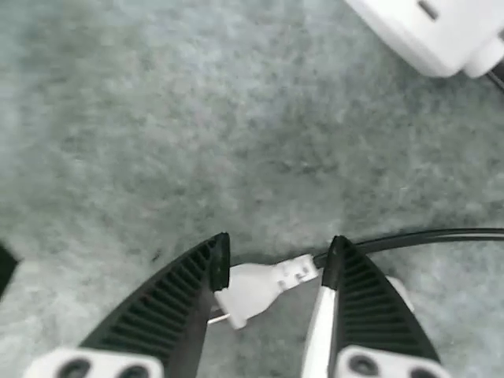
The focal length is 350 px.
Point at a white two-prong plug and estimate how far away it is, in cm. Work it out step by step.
Pixel: (263, 284)
Opposite edges: (221, 307), (297, 256)
Size in pixels = sqrt((297 - 221)^2 + (307 - 256)^2) = 92 px
Real size: about 3.7 cm
Distance = focal length * real size / size in pixels = 350 * 3.7 / 92 = 14.1 cm
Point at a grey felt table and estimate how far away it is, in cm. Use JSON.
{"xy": [117, 118], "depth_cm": 13.6}
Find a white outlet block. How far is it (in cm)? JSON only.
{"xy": [424, 31], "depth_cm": 9.3}
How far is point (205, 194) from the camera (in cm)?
13.9
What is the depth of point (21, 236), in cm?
16.0
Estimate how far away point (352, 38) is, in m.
0.115
